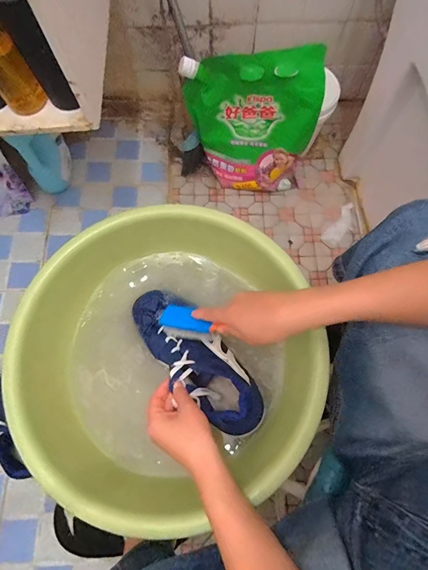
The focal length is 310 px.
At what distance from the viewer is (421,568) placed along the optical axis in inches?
11.09

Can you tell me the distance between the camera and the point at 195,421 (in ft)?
1.21

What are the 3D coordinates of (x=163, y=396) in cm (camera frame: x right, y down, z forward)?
(-6.6, 14.8, 41.6)

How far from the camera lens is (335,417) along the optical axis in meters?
0.45

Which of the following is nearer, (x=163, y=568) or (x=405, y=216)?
(x=163, y=568)

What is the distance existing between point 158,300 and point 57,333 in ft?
0.51

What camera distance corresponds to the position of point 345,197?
861 millimetres

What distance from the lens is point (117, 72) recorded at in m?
0.83

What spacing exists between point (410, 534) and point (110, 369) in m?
0.41

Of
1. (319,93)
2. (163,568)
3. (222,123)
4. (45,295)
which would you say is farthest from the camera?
(222,123)

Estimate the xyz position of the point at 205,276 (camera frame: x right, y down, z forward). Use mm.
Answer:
(-15, -15, 547)

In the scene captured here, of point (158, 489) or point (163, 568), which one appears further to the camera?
point (158, 489)

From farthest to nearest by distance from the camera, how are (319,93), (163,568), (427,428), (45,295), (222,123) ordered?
(222,123)
(319,93)
(45,295)
(427,428)
(163,568)

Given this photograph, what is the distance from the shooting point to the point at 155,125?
3.024 feet

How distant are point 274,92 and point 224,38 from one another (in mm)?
293

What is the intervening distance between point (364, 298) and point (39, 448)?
40.9 cm

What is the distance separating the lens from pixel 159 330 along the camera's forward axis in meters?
0.49

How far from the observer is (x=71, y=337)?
18.69 inches

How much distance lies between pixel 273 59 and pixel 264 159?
0.717 feet

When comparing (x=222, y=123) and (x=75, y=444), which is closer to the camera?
(x=75, y=444)

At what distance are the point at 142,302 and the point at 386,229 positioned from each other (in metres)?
0.37

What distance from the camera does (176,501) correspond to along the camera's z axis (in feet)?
1.24

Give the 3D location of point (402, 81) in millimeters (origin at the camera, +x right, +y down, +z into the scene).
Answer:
(344, -371, 574)
